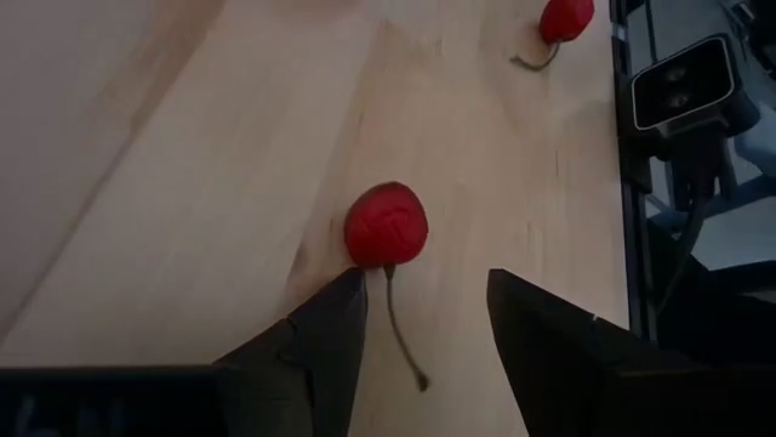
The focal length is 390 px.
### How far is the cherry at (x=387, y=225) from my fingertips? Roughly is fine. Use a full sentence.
The separation between the fingertips and the cherry at (x=387, y=225) measures 2 cm.

